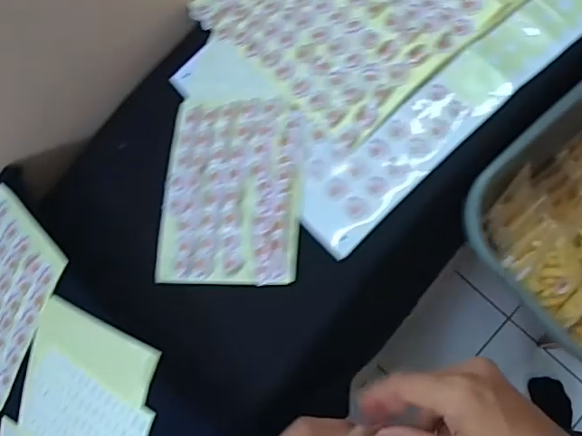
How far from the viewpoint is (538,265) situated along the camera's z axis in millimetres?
657

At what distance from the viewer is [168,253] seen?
62.8 centimetres

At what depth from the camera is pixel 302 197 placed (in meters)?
0.594

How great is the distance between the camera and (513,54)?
0.578 meters

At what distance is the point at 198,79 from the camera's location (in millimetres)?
676
